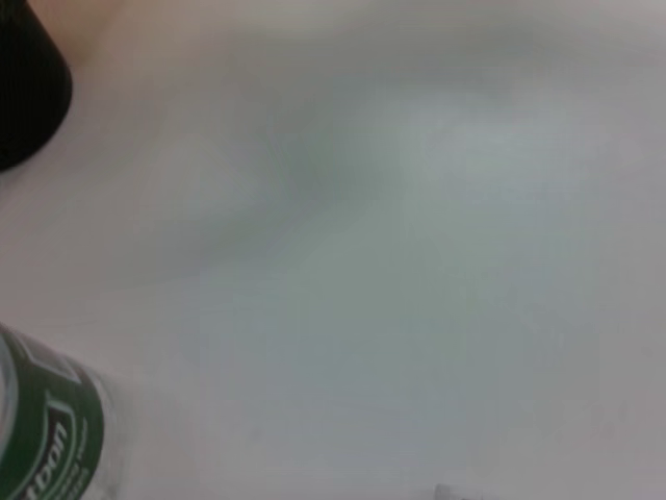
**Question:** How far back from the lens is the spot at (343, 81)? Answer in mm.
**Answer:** The camera is separated from the spot at (343, 81) by 273 mm.

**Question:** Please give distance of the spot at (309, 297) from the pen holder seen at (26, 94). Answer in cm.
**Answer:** The 3D distance between the spot at (309, 297) and the pen holder seen at (26, 94) comes to 13.7 cm.

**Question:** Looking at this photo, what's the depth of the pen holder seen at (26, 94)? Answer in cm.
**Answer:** Looking through the camera, the pen holder seen at (26, 94) is about 25.0 cm away.

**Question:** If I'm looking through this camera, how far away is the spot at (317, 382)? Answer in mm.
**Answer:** The spot at (317, 382) lies at roughly 224 mm from the camera.

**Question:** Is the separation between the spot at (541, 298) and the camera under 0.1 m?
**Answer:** No

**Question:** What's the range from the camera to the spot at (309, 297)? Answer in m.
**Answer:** The spot at (309, 297) is at a depth of 0.236 m.

